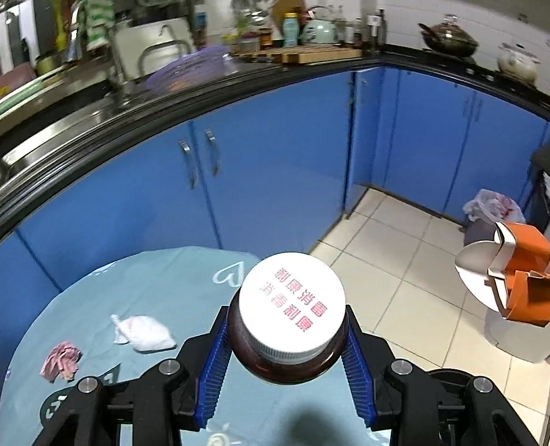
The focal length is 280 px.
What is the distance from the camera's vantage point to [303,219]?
3.483ft

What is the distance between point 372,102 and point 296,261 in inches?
50.84

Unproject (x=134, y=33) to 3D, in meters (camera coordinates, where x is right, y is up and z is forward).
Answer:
(-0.461, 0.636, 0.685)

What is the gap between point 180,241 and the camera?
1.979 feet

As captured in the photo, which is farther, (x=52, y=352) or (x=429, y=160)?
(x=429, y=160)

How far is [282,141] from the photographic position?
77.1 centimetres

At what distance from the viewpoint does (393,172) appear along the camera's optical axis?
144.6cm

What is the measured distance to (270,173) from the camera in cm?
78.5

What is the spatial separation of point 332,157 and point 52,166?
93.3cm

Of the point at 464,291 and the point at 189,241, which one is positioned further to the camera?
the point at 464,291

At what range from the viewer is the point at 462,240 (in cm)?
124.9

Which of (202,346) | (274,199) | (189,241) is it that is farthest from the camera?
(274,199)

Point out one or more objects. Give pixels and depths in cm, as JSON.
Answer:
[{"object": "crumpled white tissue", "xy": [144, 331], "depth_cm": 29.7}, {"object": "round table", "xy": [166, 289], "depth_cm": 37.6}, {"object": "brown pill bottle", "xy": [291, 316], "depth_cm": 8.6}, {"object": "pink wrapper", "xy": [60, 361], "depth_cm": 25.8}]

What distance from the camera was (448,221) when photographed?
53.61 inches

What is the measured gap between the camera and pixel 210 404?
0.226ft

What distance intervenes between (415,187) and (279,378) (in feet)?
5.05

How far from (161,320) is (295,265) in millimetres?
308

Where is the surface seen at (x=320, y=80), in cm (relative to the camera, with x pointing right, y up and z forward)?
(13.7, 45.2, 80.0)
